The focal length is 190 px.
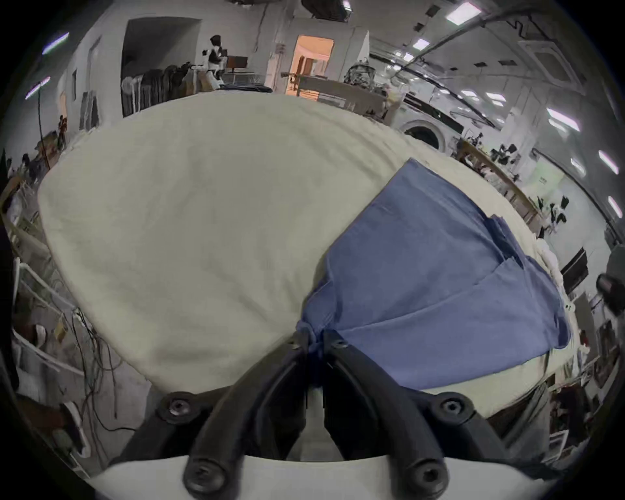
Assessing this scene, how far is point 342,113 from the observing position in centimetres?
63.1

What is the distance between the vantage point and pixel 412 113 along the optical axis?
1060 millimetres

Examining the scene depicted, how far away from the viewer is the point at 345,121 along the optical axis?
1.626 ft

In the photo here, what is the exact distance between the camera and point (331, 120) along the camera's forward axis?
448 mm

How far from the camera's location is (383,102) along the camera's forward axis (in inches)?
44.52

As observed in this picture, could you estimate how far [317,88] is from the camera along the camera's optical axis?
1187 mm

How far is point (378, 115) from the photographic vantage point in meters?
1.34

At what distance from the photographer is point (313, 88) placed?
120.0 cm

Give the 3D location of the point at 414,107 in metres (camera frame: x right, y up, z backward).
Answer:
(0.793, 1.119, -1.020)

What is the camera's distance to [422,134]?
1180 millimetres

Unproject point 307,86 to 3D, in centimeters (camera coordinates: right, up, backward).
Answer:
(-4.6, 143.2, -120.5)

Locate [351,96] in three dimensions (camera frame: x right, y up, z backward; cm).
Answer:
(31.8, 129.2, -118.7)
